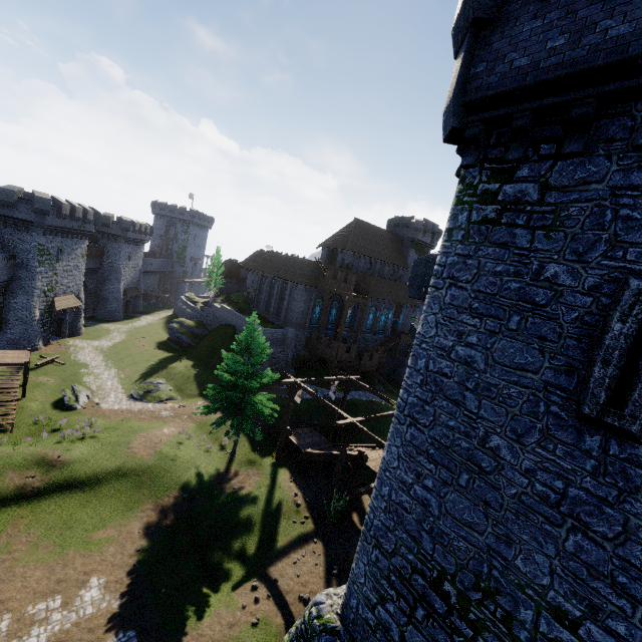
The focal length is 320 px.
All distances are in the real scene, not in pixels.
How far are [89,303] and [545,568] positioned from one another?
64.3 metres

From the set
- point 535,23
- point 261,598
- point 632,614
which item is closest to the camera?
point 632,614

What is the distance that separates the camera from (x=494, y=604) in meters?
6.45

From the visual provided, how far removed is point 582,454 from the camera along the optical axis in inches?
220

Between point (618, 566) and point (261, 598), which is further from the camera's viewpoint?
point (261, 598)

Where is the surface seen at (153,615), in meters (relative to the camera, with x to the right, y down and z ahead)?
(-7.03, 12.40, 13.52)

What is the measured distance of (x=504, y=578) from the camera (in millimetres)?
6355

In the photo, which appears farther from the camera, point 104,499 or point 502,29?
point 104,499

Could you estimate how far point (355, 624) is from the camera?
9070 mm

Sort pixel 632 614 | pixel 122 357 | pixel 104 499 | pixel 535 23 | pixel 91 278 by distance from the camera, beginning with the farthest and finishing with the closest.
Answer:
pixel 91 278 > pixel 122 357 > pixel 104 499 > pixel 535 23 > pixel 632 614

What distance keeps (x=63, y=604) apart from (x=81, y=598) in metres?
0.60

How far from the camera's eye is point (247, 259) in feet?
196

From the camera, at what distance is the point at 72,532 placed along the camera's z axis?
54.6ft

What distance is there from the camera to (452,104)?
23.9ft

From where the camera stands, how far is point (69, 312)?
4269cm

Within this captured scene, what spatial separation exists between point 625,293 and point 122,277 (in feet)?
213

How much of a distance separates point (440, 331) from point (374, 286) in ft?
141

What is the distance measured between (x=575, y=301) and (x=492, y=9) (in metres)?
6.36

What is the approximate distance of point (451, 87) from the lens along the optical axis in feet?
24.9

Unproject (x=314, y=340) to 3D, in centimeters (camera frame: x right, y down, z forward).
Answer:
(-83, 249, 4088)

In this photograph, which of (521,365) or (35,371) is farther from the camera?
(35,371)

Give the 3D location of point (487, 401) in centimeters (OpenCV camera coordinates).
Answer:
(354, 172, 684)

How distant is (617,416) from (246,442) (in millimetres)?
25259
